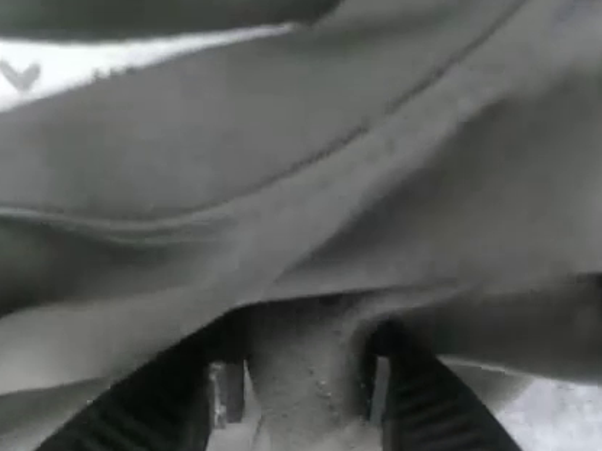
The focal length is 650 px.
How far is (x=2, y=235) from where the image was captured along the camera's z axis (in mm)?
112

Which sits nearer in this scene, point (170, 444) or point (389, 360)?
point (170, 444)

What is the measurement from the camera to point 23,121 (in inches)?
3.74

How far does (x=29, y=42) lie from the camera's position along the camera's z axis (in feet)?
0.28

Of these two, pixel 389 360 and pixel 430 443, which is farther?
pixel 389 360

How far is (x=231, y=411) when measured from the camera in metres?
0.12

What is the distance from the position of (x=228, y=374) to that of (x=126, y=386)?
0.070ft

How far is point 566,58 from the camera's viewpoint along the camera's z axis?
0.09m

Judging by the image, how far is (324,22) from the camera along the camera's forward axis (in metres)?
0.09

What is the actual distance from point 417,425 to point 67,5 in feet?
0.25

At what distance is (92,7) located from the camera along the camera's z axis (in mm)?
85

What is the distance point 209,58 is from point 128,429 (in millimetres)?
56

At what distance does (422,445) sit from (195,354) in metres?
0.05

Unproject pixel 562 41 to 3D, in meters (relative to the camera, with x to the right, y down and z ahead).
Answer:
(0.036, -0.026, 0.092)

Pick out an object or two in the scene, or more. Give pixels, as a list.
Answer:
- white label band (28, 64)

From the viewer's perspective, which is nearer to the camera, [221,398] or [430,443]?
[430,443]

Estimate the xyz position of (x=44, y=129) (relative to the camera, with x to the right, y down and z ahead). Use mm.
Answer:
(-38, -14, 96)

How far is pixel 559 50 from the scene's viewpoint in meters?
0.09
